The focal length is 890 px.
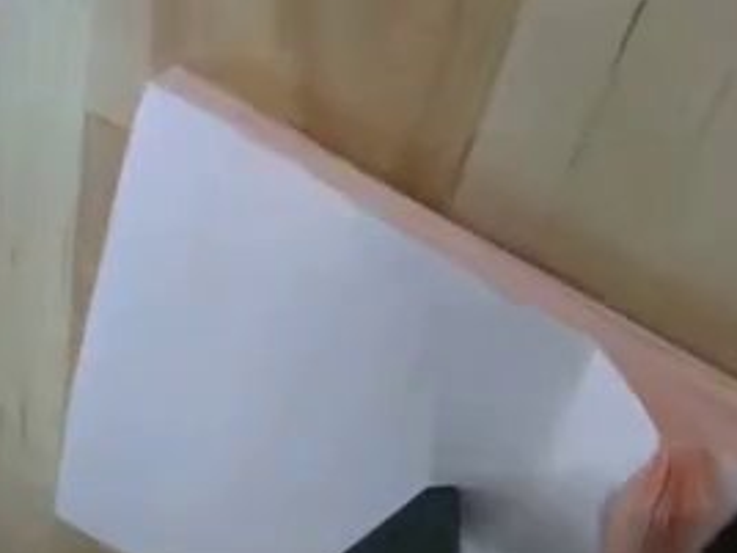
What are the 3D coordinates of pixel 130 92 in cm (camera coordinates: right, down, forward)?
(-2.6, -2.0, 10.6)

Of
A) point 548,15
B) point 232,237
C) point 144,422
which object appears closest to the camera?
point 548,15

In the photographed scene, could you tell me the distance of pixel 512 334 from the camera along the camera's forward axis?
0.095 meters

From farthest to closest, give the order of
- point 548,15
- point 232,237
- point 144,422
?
point 144,422, point 232,237, point 548,15

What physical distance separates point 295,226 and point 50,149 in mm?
33

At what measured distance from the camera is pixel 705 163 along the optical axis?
8.5 cm

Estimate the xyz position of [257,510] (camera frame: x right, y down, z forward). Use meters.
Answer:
(-0.015, 0.033, 0.125)

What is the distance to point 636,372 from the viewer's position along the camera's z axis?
0.091 meters

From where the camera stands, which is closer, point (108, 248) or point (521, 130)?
point (521, 130)

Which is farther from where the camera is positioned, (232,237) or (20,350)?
(20,350)

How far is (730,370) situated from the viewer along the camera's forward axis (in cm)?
9.4

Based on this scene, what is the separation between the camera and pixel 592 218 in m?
0.092

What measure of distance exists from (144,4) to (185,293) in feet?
0.107

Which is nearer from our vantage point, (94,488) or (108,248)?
(108,248)

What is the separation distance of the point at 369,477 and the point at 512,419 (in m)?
0.023

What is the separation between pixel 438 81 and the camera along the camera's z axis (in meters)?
0.092

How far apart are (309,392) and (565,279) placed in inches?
1.38

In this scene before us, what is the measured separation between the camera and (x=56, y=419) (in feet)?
0.454

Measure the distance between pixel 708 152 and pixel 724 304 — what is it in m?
0.017

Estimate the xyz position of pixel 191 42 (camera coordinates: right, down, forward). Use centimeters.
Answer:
(-1.8, -2.4, 10.0)

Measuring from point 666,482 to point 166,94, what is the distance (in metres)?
0.068

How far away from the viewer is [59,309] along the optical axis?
12.7 centimetres

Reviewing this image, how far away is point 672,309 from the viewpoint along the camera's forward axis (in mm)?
93
